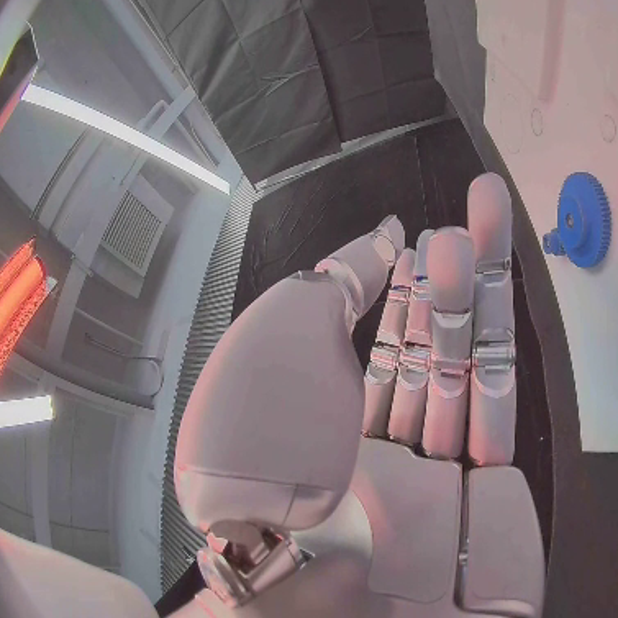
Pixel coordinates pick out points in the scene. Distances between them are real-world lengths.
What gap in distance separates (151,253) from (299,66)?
1889 millimetres

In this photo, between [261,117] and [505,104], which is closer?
[505,104]

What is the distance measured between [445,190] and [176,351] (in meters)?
2.044

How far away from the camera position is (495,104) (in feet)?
0.601

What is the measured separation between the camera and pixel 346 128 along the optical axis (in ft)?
3.742

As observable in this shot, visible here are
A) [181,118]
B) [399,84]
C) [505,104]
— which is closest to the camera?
[505,104]

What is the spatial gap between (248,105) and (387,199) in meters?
0.871

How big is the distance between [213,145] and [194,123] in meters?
0.464

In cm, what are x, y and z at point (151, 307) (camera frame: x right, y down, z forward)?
(-156.3, -1.3, 193.6)

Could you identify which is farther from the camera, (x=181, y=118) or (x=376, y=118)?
(x=181, y=118)

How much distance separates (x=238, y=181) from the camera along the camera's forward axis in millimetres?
1947

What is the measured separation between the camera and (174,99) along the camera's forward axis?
52.24 inches

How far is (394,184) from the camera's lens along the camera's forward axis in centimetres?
97.7

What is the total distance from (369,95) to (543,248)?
47.06 inches

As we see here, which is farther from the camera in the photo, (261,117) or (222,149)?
(222,149)

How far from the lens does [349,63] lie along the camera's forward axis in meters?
0.839

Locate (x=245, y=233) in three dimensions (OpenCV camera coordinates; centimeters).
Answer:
(-46.8, -43.1, 155.4)

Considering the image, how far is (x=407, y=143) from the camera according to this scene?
102.1cm

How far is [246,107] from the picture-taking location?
1037 mm

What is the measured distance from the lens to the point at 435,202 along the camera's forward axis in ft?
2.714

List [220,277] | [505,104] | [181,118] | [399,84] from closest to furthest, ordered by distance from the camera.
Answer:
[505,104] → [399,84] → [220,277] → [181,118]

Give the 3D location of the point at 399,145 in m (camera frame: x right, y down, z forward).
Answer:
(0.481, -0.744, 1.046)

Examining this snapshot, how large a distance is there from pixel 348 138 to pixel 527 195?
1.251 meters
